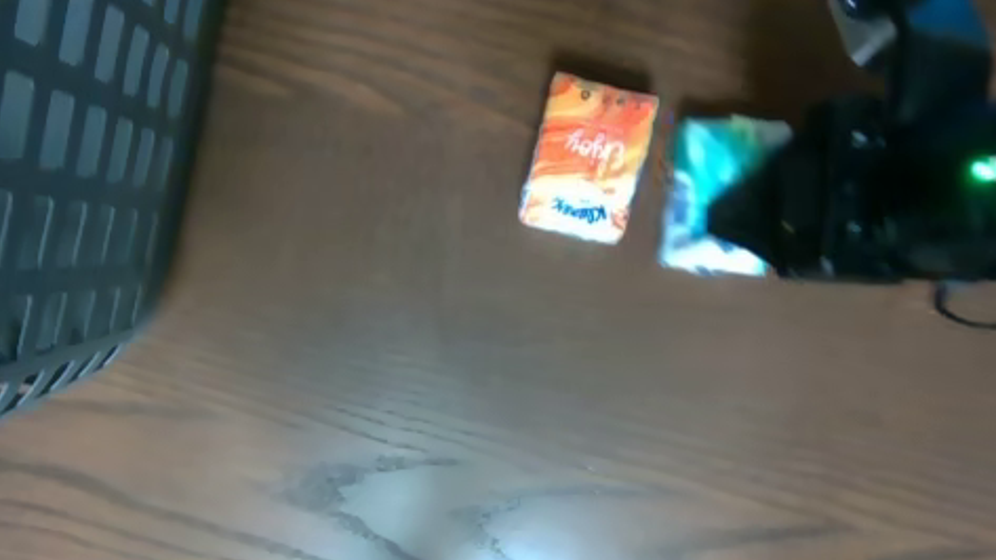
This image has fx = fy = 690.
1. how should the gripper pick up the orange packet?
gently, without squashing it
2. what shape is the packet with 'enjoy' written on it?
rectangular
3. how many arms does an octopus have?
eight arms
4. Jaw opening for the orange packet seen at <592, 154>?
5.3 cm.
5. Distance of the green packet seen at <714, 190> relative to the orange packet seen at <592, 154>?
6.2 cm.
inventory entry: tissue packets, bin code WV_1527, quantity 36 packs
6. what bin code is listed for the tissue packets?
the bin code listed is WV_1527.
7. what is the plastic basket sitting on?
the basket is on a wooden surface.
